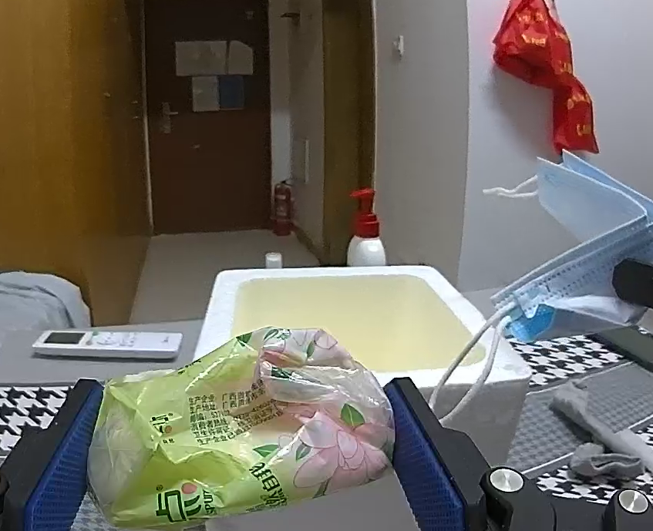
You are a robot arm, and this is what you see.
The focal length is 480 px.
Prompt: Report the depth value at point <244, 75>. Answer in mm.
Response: 3706 millimetres

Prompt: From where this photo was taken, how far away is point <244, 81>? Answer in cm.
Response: 372.3 centimetres

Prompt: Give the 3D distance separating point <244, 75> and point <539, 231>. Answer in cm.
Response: 288.1 centimetres

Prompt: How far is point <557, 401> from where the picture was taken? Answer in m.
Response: 0.446 metres

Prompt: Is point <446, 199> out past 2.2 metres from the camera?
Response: no

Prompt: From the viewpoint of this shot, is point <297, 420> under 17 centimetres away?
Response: yes

